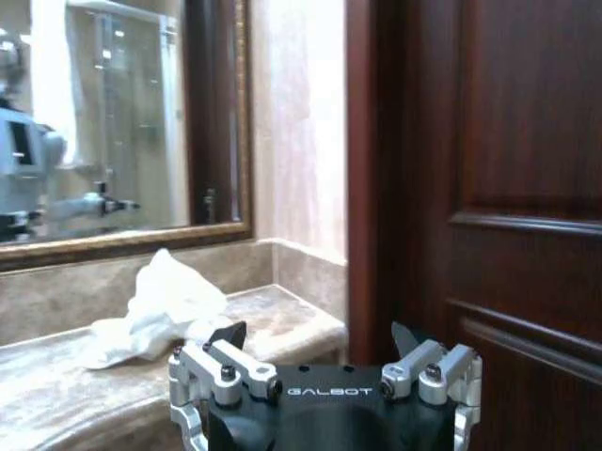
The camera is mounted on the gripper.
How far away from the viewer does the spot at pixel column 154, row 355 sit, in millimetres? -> about 605 mm
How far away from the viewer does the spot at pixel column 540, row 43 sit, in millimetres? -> about 478 mm
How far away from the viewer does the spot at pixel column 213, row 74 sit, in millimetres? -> about 1751 mm
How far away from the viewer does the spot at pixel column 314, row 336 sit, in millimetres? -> about 699 mm
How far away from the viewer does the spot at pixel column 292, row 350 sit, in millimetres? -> about 656 mm
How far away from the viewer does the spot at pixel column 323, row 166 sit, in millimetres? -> about 802 mm
